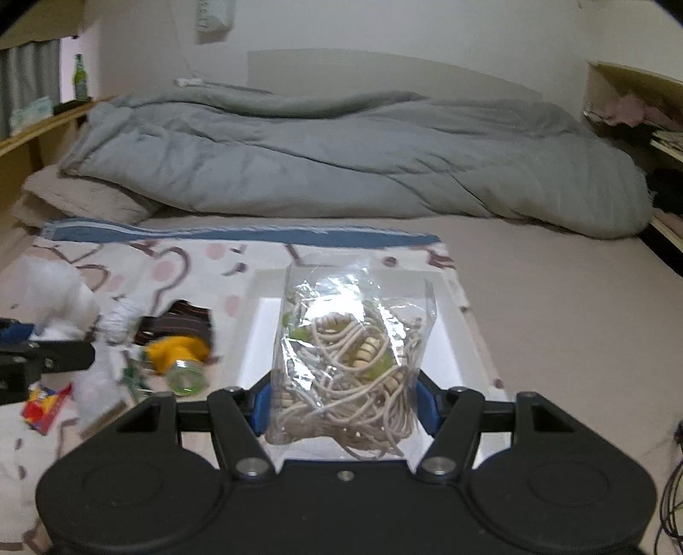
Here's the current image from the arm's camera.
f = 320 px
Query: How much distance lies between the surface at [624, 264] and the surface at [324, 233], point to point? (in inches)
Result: 31.3
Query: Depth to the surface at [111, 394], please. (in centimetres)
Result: 30.0
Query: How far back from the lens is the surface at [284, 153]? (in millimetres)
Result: 685
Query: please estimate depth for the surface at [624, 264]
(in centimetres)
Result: 62.7
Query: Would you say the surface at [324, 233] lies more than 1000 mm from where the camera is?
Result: no
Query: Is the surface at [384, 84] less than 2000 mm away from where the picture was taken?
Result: yes
